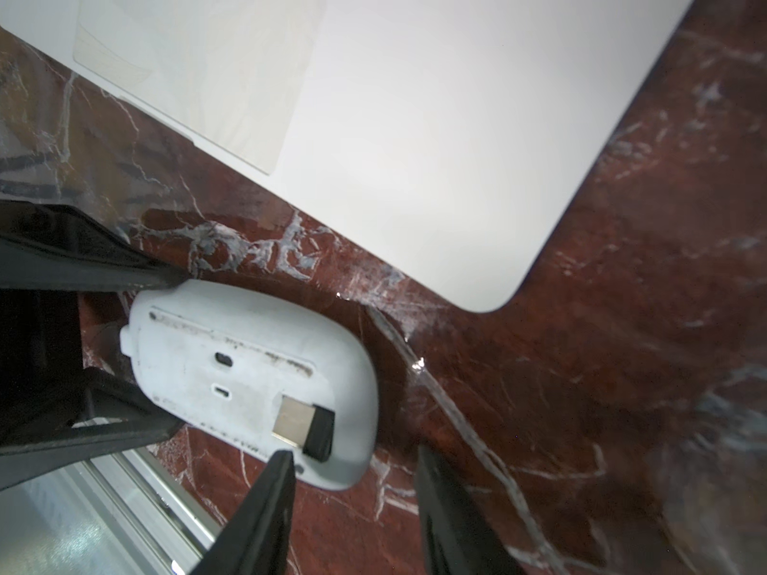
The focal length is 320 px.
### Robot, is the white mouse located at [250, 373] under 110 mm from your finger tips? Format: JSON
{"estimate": true}

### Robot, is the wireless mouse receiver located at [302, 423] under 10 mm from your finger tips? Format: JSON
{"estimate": false}

